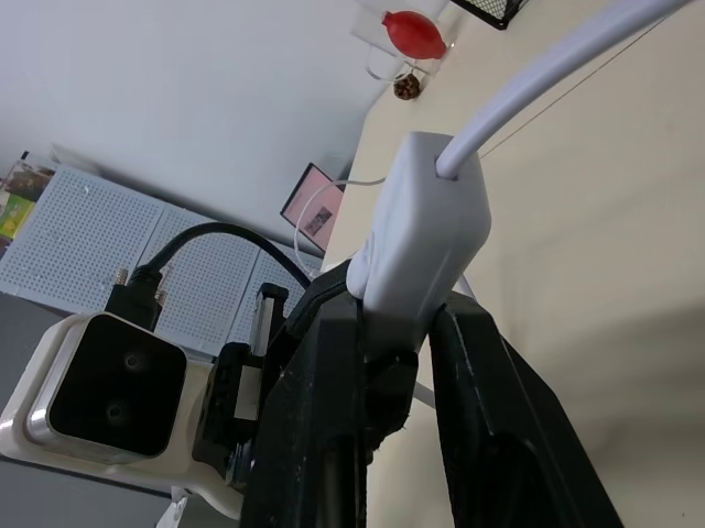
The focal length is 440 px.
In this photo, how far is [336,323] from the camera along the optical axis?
0.250ft

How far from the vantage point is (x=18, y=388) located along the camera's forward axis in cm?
13.3

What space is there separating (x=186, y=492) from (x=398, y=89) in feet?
2.197

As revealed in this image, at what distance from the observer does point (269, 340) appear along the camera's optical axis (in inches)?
6.82

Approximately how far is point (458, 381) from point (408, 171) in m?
0.035

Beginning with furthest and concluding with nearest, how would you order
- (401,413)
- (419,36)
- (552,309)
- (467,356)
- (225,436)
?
(419,36) → (552,309) → (225,436) → (401,413) → (467,356)

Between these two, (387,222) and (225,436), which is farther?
(225,436)

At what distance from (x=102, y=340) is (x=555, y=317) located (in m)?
0.213

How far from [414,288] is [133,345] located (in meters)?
0.114

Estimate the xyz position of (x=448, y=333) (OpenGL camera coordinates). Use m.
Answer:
(0.018, -0.012, -0.075)

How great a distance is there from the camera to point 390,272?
2.92 inches

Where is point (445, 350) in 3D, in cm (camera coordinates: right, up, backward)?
(1.7, -1.5, -7.4)

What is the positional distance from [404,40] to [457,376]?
0.620 m

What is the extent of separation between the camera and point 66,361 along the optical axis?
0.130 meters

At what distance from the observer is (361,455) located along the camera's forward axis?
60 millimetres

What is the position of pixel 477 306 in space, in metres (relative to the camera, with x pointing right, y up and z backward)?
(0.025, -0.008, -0.083)

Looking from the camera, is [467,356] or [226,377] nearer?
[467,356]

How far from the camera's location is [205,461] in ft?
0.509

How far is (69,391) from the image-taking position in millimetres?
128

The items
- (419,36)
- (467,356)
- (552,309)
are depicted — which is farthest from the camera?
(419,36)

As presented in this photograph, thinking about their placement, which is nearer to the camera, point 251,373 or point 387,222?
point 387,222

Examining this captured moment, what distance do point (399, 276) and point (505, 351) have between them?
0.021 metres

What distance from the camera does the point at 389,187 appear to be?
3.25 inches
